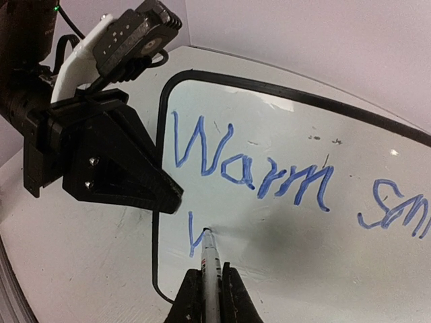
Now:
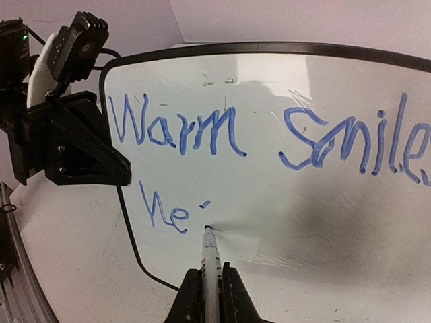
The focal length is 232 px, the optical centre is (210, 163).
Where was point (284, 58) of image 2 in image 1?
[390, 136]
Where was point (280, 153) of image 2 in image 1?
[359, 213]
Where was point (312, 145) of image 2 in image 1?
[386, 211]
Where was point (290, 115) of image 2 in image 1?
[379, 184]
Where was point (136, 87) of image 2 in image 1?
[219, 113]
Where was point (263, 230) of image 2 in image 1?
[317, 273]
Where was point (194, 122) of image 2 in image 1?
[285, 170]
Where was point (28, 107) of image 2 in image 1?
[54, 101]
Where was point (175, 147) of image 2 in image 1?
[253, 188]
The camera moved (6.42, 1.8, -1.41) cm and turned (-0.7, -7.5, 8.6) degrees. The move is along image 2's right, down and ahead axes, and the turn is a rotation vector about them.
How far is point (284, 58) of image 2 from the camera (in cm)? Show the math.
Match in image 1: (390, 136)
Lens distortion: too large to triangulate
Estimated depth ≈ 9.2 cm
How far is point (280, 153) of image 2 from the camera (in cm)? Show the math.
Match in image 1: (359, 213)
Lens distortion: too large to triangulate
Estimated depth ≈ 11.1 cm
